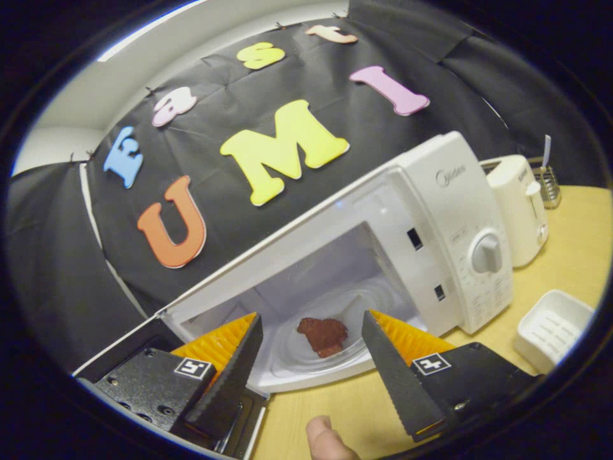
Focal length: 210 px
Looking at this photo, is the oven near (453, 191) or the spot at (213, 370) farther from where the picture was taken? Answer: The oven near (453, 191) is the farther one.
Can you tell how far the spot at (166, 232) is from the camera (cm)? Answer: About 61.3 centimeters from the camera.
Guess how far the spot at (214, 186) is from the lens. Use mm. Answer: I'd estimate 621 millimeters.
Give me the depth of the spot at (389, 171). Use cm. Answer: That's 15.4 centimeters.
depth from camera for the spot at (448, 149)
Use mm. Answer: It's 129 millimeters away.
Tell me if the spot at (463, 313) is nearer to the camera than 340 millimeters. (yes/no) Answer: yes
